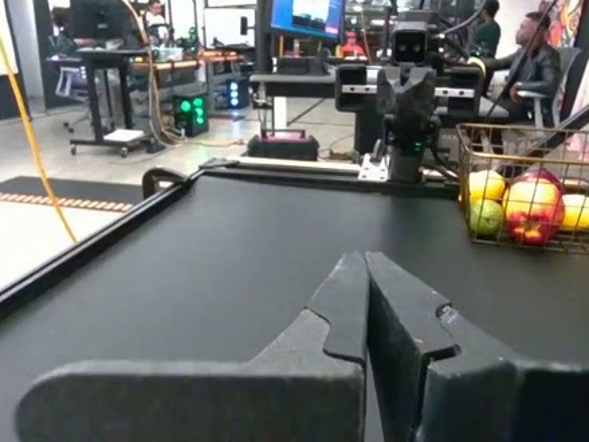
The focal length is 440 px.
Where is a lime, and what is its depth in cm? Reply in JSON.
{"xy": [486, 208], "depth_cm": 59.4}
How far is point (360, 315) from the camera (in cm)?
7.3
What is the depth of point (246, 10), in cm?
478.7
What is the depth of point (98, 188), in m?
2.973
